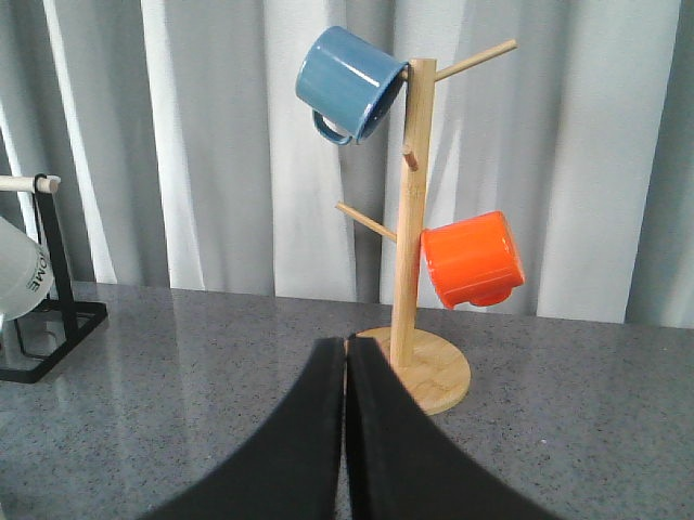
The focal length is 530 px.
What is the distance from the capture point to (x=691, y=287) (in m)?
0.593

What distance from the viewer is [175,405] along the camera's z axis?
0.474 meters

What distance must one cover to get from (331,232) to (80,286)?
0.334 m

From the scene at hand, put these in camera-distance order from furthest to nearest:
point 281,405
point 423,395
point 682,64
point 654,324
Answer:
point 654,324
point 682,64
point 423,395
point 281,405

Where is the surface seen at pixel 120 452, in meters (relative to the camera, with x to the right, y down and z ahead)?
(-0.175, 0.161, 0.423)

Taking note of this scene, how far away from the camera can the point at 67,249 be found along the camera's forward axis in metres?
0.713

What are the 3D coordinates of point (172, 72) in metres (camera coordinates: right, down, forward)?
(-0.183, -0.189, 0.578)

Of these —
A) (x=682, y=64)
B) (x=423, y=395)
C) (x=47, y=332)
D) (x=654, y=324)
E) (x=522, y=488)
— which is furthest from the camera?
(x=654, y=324)

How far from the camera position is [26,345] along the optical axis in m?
0.548

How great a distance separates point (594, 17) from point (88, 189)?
57.8 cm

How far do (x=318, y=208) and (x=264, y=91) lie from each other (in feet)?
0.473

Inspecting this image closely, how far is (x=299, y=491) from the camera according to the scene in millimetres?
61

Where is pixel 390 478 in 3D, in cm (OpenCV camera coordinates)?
(0.6, 2.7, 6.3)

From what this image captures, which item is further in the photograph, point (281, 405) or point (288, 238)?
point (288, 238)

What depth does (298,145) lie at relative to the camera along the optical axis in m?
0.600

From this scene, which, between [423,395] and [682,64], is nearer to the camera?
[423,395]

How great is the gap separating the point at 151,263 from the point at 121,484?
0.369m

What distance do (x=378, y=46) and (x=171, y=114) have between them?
238 mm

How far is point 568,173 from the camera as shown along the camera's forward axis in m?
0.560

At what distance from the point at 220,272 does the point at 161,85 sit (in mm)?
237

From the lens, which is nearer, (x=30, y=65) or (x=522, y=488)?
(x=522, y=488)

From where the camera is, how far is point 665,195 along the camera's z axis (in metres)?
0.568

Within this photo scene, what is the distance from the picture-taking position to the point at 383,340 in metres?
0.553
